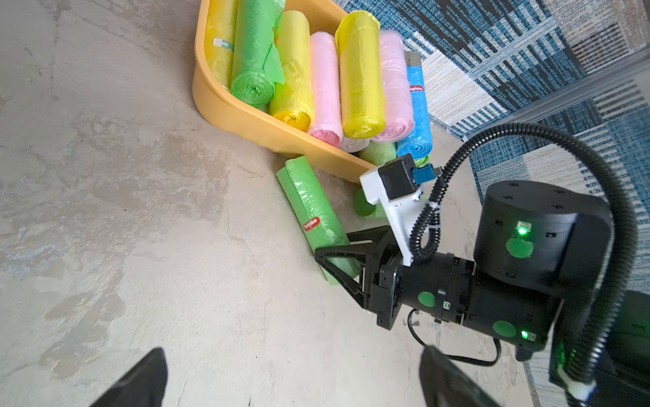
Q1. Identify the one closer to the camera: the rolls at x=360, y=76 or the spot at x=449, y=385. Tell me briefly.
A1. The spot at x=449, y=385 is in front.

Q2. What's the straight distance from the rolls at x=360, y=76 over to the spot at x=575, y=97, in metres? Tell me briefly.
A2. It's about 0.628 m.

Q3. Along the viewing direction, how far away is the spot at x=165, y=156, in metres? Tell me briefly.
A3. 0.250 m, roughly.

Q4. the depth at the spot at x=126, y=321, in metres? Tell me briefly.
A4. Maybe 0.196 m.

Q5. The spot at x=468, y=311 is how far from the camera, in metres? Tell me briefly.
A5. 0.242 m or so.

Q6. what depth is the spot at x=575, y=97 at
Answer in metres. Tell me briefly.
A6. Approximately 0.664 m.

Q7. Tell me the distance from the viewpoint to the spot at x=427, y=388. Answer in metres. Tell me briefly.
A7. The depth is 0.095 m.

